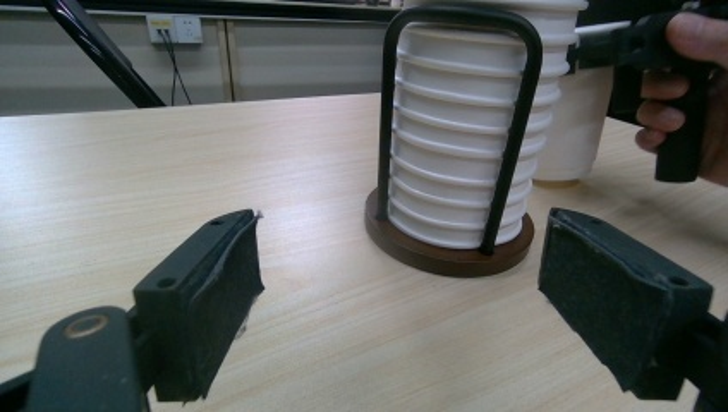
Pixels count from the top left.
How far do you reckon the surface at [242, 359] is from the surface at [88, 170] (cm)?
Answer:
23.3 centimetres.
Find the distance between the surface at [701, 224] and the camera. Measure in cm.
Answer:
27.1 centimetres.
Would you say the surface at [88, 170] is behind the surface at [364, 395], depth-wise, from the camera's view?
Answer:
Yes.
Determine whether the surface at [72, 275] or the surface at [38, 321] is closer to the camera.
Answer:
The surface at [38, 321].
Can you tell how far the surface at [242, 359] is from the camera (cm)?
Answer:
15.1 centimetres.
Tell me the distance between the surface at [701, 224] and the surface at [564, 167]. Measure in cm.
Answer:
10.2 centimetres.
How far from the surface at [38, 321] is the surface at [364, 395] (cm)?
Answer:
14.5 centimetres.
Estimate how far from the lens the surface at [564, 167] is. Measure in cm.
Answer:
29.3 centimetres.
